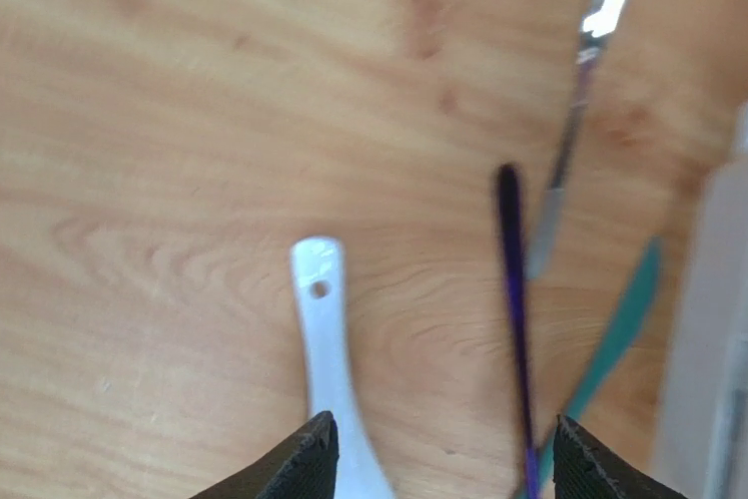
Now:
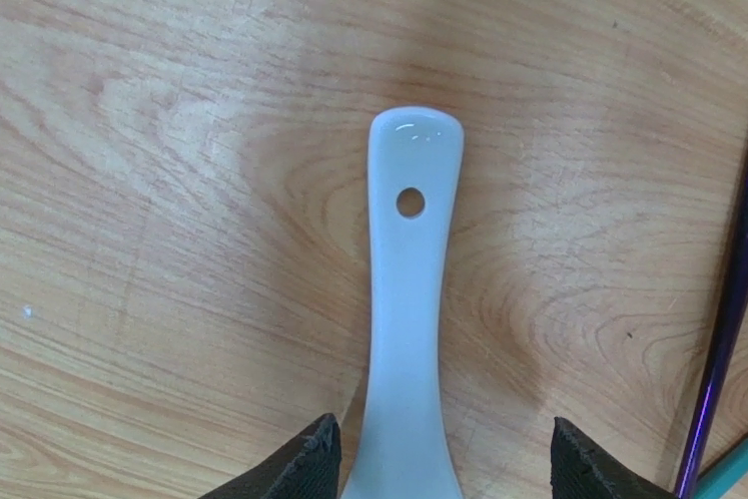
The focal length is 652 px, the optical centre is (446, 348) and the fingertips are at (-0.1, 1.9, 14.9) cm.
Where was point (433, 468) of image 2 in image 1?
[363, 462]
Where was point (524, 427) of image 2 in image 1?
[416, 424]
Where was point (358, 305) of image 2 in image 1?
[298, 357]
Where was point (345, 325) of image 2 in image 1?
[292, 370]
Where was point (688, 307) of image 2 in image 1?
[495, 330]
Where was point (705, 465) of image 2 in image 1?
[543, 436]
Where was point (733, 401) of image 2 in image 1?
[545, 389]
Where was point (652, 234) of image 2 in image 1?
[461, 290]
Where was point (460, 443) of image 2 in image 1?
[377, 442]
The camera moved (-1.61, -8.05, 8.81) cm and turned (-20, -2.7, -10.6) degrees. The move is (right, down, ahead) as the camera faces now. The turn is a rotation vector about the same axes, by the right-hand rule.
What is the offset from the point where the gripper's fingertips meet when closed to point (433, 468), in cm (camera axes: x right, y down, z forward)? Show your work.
In image 1: (363, 462)
Lens distortion: small
Without the rotation = (363, 462) rotated by (20, 2.7, 10.6) degrees = (396, 219)
Shift in y = 219 - 468 = -249 px
Pixels from centre = 219 - 348 = -129 px
Depth = (focal length * move down - pixels from centre * move ahead) / shift = (652 * (-8.05) - (-129) * 8.81) / (-249) = (-5248.6 - (-1136.49)) / (-249) = -4112.11 / (-249) = 16.5 cm
Right of the camera = (x - centre x) * depth / focal length = (433 - 446) * 16.5 / 652 = -0.3 cm
Down from the camera = (y - centre y) * depth / focal length = (468 - 348) * 16.5 / 652 = 3.0 cm
From the fingertips = (right, down, depth) - fingertips = (-0.3, 3.0, 16.5) - (-0.1, 1.9, 14.9) = (-0.2, 1.1, 1.6) cm
Between the fingers? no
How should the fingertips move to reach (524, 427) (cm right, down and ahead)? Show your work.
In image 1: (416, 424)
Lens distortion: small
Without the rotation = (416, 424) rotated by (20, 2.7, 10.6) degrees = (454, 190)
Shift in y = 190 - 427 = -237 px
Pixels from centre = 190 - 348 = -158 px
Depth = (focal length * move down - pixels from centre * move ahead) / shift = (652 * (-8.05) - (-158) * 8.81) / (-237) = (-5248.6 - (-1391.98)) / (-237) = -3856.62 / (-237) = 16.3 cm
Right of the camera = (x - centre x) * depth / focal length = (524 - 446) * 16.3 / 652 = 2.0 cm
Down from the camera = (y - centre y) * depth / focal length = (427 - 348) * 16.3 / 652 = 2.0 cm
From the fingertips = (right, down, depth) - fingertips = (2.0, 2.0, 16.3) - (-0.1, 1.9, 14.9) = (2.1, 0.1, 1.4) cm
Between the fingers? maybe
